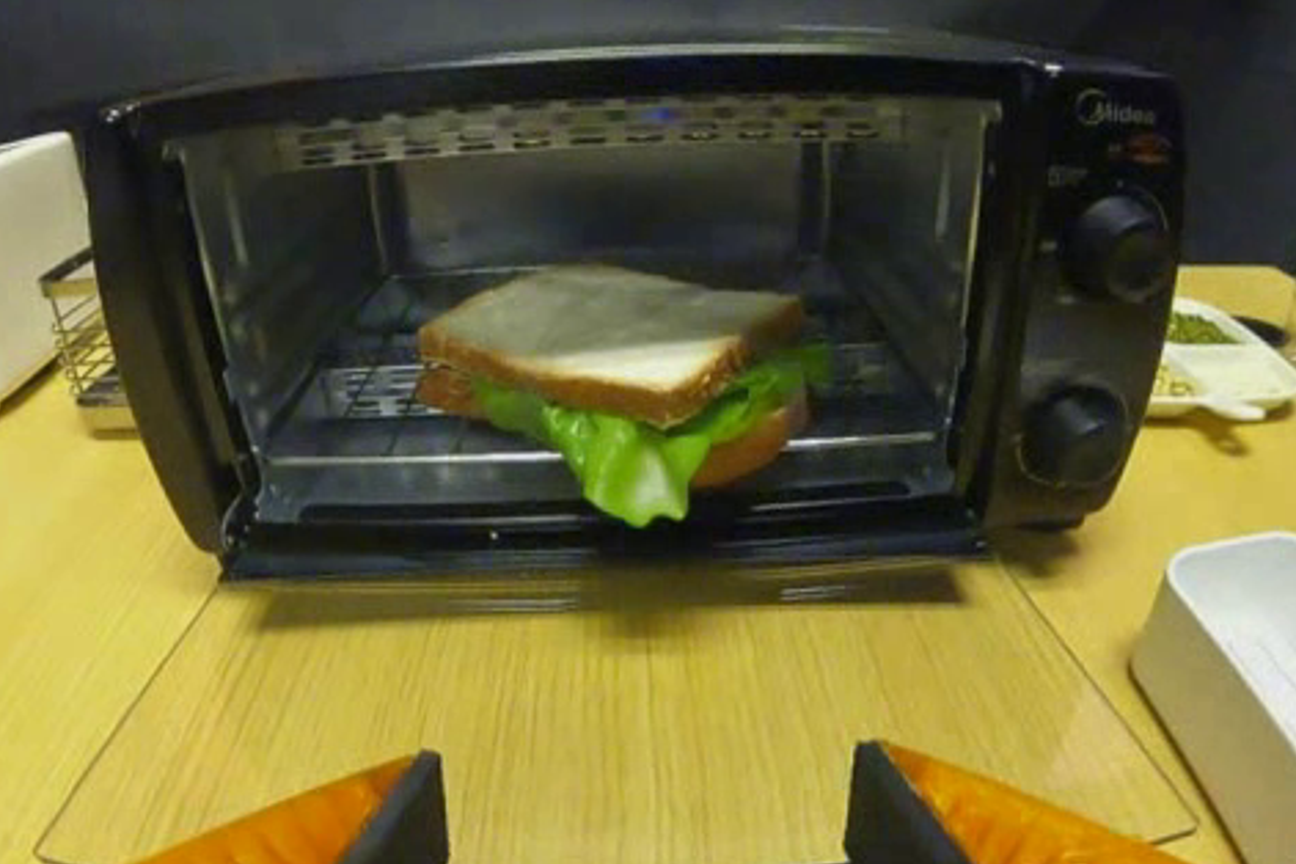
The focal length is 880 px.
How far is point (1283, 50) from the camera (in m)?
0.597
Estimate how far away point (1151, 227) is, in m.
0.226
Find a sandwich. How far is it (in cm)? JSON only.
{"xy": [636, 367], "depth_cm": 25.3}
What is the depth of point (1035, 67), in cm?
21.3
